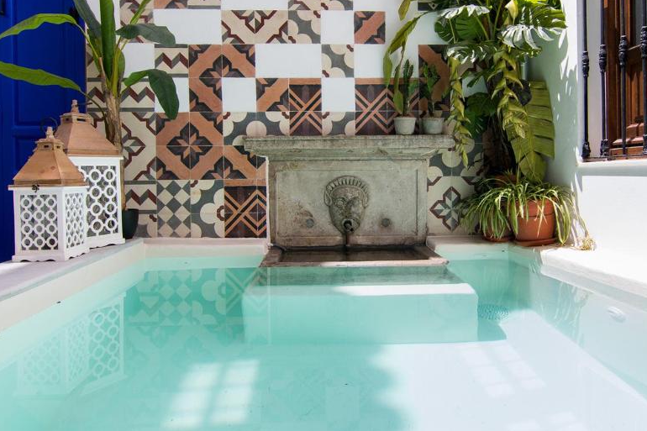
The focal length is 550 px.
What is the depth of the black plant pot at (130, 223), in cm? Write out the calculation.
Edge pixels: (130, 208), (130, 239)
Actual size ≈ 23.4 cm
Size in pixels = 239 - 208 = 31 px
Distance = focal length × actual size / size in pixels = 550 × 23.4 / 31 = 415.2 cm
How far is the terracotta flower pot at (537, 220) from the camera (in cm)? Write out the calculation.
Edge pixels: (535, 200), (535, 246)
Actual size ≈ 31.5 cm
Size in pixels = 246 - 200 = 46 px
Distance = focal length × actual size / size in pixels = 550 × 31.5 / 46 = 376.6 cm
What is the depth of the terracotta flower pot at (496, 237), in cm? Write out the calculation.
Edge pixels: (482, 236), (511, 237)
Actual size ≈ 21.5 cm
Size in pixels = √((511 - 482)² + (237 - 236)²) = 29 px
Distance = focal length × actual size / size in pixels = 550 × 21.5 / 29 = 407.8 cm
